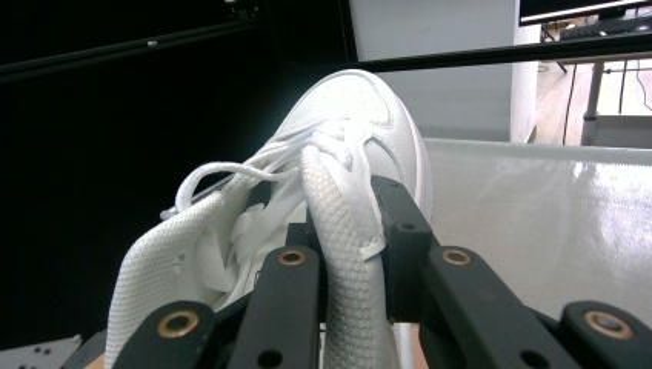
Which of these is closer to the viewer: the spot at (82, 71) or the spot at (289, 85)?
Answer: spot at (82, 71)
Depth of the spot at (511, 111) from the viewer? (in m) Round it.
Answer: 1.54
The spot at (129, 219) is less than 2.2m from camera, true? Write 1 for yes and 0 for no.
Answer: 1
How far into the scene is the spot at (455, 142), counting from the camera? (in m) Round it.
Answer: 0.41
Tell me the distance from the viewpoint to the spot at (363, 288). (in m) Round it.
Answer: 0.08
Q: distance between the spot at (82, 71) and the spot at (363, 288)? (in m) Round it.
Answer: 1.17
